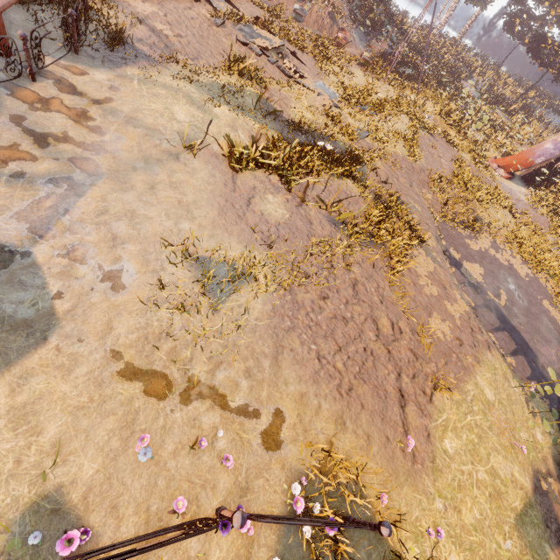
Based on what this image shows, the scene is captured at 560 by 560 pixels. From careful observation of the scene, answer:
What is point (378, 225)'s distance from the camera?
936cm

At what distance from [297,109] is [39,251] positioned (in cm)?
1065

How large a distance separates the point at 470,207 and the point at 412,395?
11.9 m

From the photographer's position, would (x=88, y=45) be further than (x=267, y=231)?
Yes

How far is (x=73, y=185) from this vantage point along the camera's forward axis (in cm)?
547

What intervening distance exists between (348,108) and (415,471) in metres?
15.6

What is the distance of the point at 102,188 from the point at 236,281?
3289 millimetres

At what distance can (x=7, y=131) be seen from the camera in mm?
5531

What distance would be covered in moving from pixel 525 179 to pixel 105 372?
99.6 feet

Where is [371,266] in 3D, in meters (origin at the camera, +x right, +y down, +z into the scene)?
(2.61, -0.39, 7.98)

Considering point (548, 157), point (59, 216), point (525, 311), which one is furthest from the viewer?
point (548, 157)

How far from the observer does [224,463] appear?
3783mm

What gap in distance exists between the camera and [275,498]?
13.4 feet

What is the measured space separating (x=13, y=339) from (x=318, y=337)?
4.97m

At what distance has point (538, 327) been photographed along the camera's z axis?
1141 cm

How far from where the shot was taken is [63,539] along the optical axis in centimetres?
282

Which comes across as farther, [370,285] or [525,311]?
[525,311]

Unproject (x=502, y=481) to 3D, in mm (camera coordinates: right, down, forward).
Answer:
(4676, 4235, 5879)

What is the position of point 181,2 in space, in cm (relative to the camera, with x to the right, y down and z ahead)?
(-460, -1297, 1307)

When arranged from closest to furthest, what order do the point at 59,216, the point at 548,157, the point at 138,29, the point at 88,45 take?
1. the point at 59,216
2. the point at 88,45
3. the point at 138,29
4. the point at 548,157

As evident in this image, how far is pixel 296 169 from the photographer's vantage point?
8500 millimetres

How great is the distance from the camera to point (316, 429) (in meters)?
4.87

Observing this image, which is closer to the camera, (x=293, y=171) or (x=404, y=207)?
(x=293, y=171)
